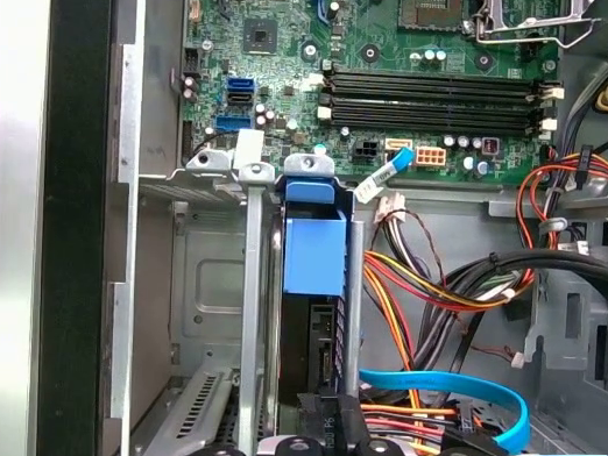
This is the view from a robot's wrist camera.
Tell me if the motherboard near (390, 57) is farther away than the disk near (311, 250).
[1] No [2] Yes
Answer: [2] Yes
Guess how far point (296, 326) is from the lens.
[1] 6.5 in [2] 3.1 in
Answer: [1] 6.5 in
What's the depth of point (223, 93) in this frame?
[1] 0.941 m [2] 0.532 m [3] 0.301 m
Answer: [3] 0.301 m
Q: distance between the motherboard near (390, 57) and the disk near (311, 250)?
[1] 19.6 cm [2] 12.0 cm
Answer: [1] 19.6 cm
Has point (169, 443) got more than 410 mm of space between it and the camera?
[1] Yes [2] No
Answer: [2] No
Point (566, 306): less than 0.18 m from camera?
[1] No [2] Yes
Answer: [1] No
